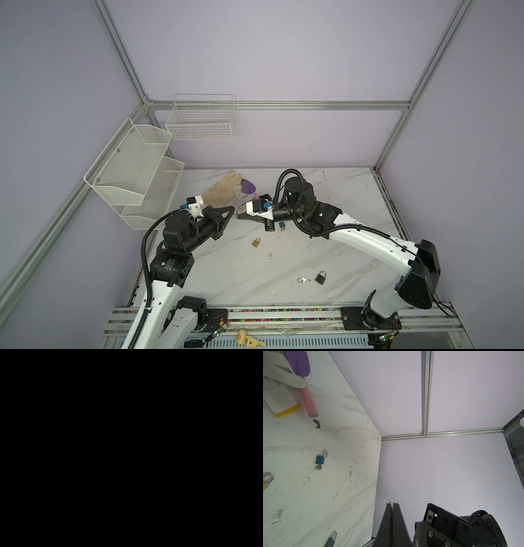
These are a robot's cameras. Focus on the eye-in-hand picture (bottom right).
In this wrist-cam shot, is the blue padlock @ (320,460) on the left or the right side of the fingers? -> left
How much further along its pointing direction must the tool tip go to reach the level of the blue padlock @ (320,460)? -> about 25.1 centimeters
